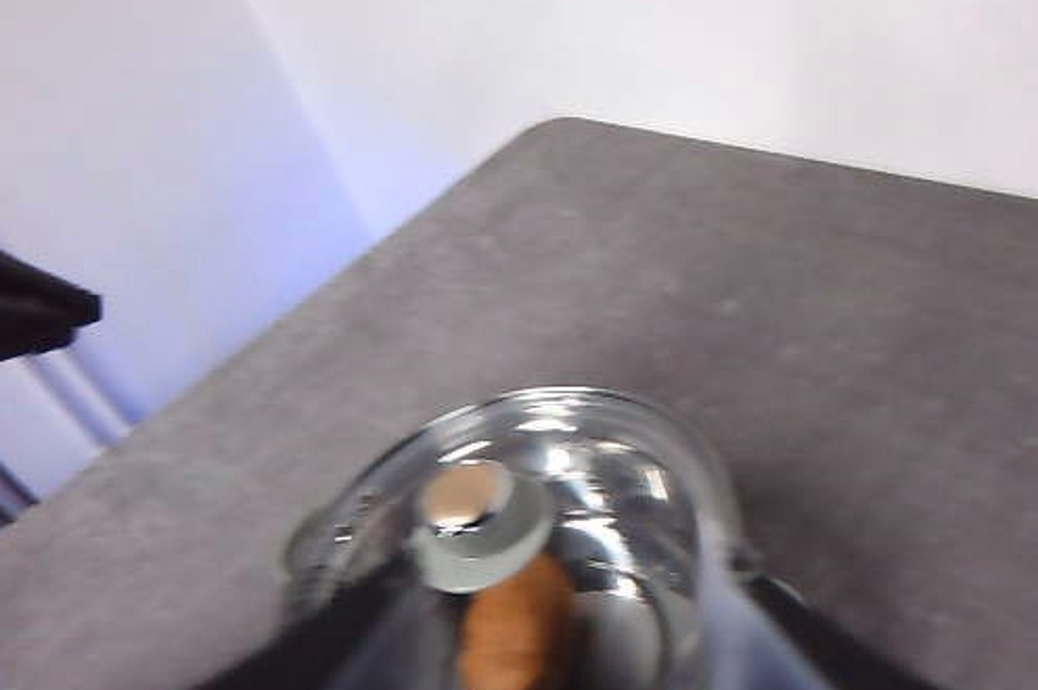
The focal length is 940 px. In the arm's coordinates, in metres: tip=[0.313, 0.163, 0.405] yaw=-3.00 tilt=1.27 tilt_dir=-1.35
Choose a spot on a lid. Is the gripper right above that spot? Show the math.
Lid: at (595, 492)
Where the gripper would land: below the image
Error right in the image ≈ -0.052 m
Error up in the image ≈ 0.292 m
Image right, in the arm's axes = (cos(yaw), sin(yaw)) = (cos(-3.00), sin(-3.00)) = (-0.990, -0.141)
Image up, in the arm's axes = (-sin(yaw), cos(yaw)) = (0.141, -0.990)
Move = error right × image right + error up × image up = -0.052 × (-0.990, -0.141) + 0.292 × (0.141, -0.990) = (0.093, -0.282) m
New position = tip + move = (0.313, 0.163) + (0.093, -0.282) = (0.406, -0.119) m
Distance to move = √(0.093² + (-0.282)²) = 0.297 m
Lined up (within 0.02 m)? 0.297 ≥ 0.02, so no
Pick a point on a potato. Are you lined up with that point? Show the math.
Potato: at (515, 640)
Where the gripper would land: below the image
Error right in the image ≈ -0.094 m
Error up in the image ≈ 0.197 m
Image right, in the arm's axes = (cos(yaw), sin(yaw)) = (cos(-3.00), sin(-3.00)) = (-0.990, -0.141)
Image up, in the arm's axes = (-sin(yaw), cos(yaw)) = (0.141, -0.990)
Move = error right × image right + error up × image up = -0.094 × (-0.990, -0.141) + 0.197 × (0.141, -0.990) = (0.121, -0.182) m
New position = tip + move = (0.313, 0.163) + (0.121, -0.182) = (0.434, -0.019) m
Distance to move = √(0.121² + (-0.182)²) = 0.219 m
Lined up (within 0.02 m)? 0.219 ≥ 0.02, so no
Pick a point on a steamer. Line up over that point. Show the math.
Steamer: at (333, 523)
Where the gripper would land: below the image
Error right in the image ≈ -0.195 m
Error up in the image ≈ 0.270 m
Image right, in the arm's axes = (cos(yaw), sin(yaw)) = (cos(-3.00), sin(-3.00)) = (-0.990, -0.141)
Image up, in the arm's axes = (-sin(yaw), cos(yaw)) = (0.141, -0.990)
Move = error right × image right + error up × image up = -0.195 × (-0.990, -0.141) + 0.270 × (0.141, -0.990) = (0.231, -0.240) m
New position = tip + move = (0.313, 0.163) + (0.231, -0.240) = (0.544, -0.077) m
Distance to move = √(0.231² + (-0.240)²) = 0.333 m
Already lined up (within 0.02 m)? 0.333 ≥ 0.02, so no
